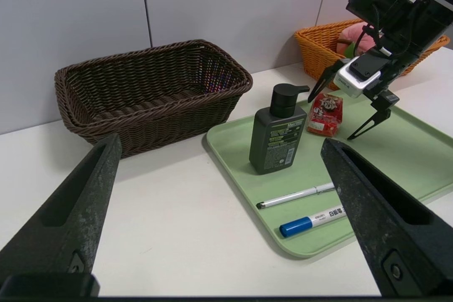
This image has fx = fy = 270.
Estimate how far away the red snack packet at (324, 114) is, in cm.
46.1
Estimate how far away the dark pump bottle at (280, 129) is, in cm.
37.7
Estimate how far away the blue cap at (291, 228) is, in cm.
33.5
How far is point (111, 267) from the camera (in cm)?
31.9
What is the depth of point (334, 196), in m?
0.38
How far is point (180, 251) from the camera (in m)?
0.33
